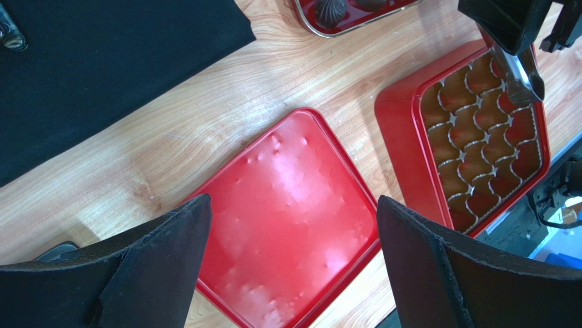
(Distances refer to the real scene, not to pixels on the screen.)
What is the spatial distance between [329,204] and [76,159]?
0.223m

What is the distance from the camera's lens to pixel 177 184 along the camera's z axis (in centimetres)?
24.6

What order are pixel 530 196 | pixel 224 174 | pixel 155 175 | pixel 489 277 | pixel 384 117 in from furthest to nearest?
pixel 530 196 > pixel 384 117 > pixel 224 174 > pixel 155 175 > pixel 489 277

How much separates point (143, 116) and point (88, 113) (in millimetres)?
36

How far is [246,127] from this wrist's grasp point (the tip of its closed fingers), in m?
0.133

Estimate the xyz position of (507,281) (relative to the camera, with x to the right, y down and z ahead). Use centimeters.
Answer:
(4.2, 2.2, 5.7)

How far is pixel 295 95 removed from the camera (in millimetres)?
278

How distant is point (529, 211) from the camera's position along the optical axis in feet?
1.501

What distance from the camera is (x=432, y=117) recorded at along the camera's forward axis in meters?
0.304

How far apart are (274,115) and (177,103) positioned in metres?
0.084

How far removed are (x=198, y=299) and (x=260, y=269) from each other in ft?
0.200

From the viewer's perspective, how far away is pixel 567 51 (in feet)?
1.478

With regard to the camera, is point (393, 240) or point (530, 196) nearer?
point (393, 240)

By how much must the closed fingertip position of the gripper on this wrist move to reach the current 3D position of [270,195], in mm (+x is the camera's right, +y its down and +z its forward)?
(-23, 8, 132)

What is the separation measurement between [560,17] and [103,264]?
305 millimetres

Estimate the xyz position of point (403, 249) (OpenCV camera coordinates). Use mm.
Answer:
(41, 32, 112)

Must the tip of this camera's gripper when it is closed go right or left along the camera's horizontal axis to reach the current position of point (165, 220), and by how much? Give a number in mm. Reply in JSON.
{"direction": "left", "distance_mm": 45}

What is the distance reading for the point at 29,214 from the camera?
20.8 cm

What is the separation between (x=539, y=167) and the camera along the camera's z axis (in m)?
0.370

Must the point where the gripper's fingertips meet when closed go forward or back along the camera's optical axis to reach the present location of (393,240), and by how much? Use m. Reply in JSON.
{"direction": "back", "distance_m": 0.026}

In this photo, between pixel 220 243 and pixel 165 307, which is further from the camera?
pixel 220 243

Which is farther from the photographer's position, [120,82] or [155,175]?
[155,175]

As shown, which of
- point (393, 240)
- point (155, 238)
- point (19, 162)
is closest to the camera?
point (155, 238)

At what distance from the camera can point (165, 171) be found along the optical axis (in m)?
0.241

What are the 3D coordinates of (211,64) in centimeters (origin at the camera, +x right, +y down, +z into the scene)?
(-6.6, -8.0, 23.2)

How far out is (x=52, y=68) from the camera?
0.195 meters

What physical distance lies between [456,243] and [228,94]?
0.214 m
